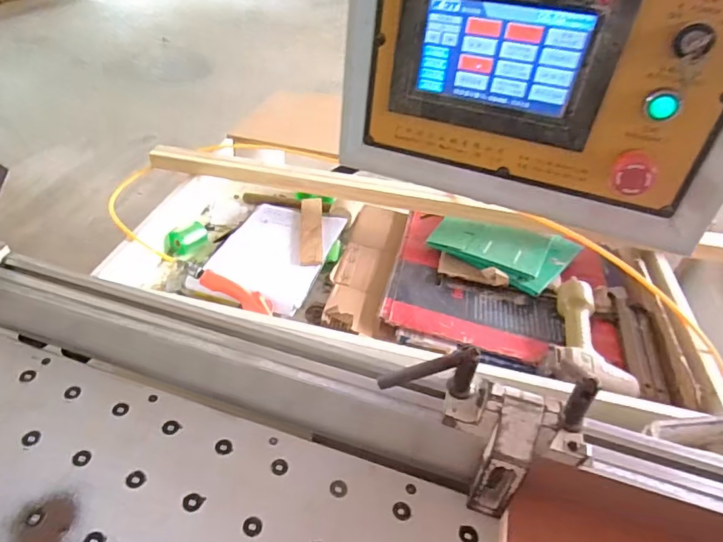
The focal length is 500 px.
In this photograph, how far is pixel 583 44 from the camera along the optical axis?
474mm

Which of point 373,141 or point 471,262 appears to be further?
point 471,262

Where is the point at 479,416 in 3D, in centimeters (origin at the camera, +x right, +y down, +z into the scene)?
(12.5, 15.5, 54.3)

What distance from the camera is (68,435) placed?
1.981 feet

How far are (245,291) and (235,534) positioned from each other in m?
0.417

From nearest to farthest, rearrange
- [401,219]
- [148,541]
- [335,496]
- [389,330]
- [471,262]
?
[148,541] < [335,496] < [389,330] < [471,262] < [401,219]

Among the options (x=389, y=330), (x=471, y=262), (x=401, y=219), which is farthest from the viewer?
(x=401, y=219)

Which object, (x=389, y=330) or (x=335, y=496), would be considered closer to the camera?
(x=335, y=496)

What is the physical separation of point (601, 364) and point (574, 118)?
17.07 inches

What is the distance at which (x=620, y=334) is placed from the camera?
916mm

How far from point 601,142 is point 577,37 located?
0.342 ft

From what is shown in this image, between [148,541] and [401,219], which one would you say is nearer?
[148,541]

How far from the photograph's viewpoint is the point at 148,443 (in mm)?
608

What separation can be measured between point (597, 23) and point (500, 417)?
1.259ft

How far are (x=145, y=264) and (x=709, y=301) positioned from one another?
1.209 meters

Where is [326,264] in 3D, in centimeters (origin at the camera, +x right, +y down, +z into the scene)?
(-7.4, -1.3, 101.7)

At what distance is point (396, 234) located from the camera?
3.699 feet

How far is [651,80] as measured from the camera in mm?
472

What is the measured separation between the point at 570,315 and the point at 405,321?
292 mm

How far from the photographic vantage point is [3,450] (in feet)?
1.899

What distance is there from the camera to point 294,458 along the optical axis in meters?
0.616

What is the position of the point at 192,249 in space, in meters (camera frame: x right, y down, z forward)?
(-0.359, -0.047, 1.027)

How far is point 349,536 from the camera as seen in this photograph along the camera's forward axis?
1.821ft
